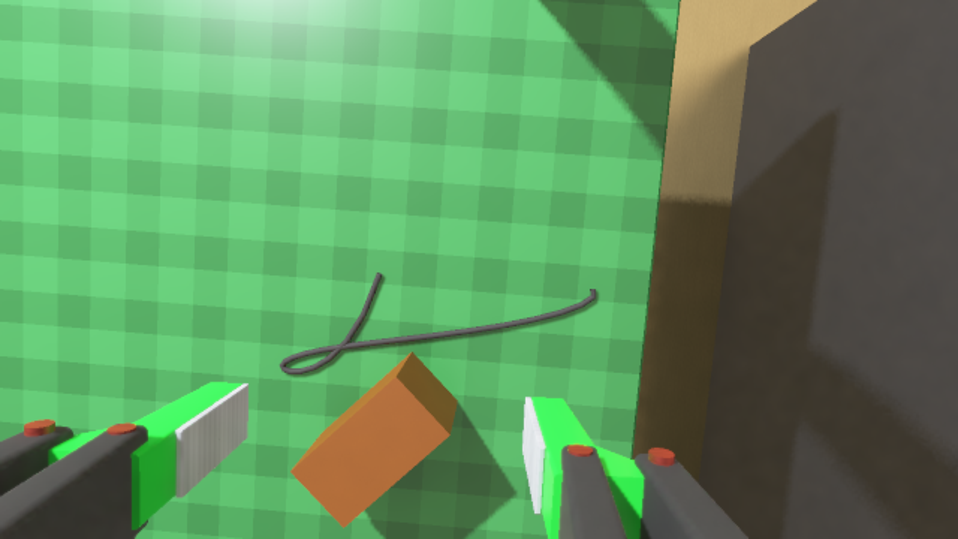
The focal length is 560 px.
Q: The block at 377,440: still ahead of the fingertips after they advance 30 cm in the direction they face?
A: no
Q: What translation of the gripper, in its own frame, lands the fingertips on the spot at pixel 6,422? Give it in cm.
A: 33.4 cm left; 10.1 cm down; 27.1 cm forward
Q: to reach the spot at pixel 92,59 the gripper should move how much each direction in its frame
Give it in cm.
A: 25.0 cm left; 16.6 cm up; 26.5 cm forward
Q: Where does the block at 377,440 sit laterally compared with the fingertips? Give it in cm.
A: 3.9 cm left
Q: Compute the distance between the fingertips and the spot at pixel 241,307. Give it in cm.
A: ~30.3 cm
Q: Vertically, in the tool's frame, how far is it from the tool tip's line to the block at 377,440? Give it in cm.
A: 8.5 cm down
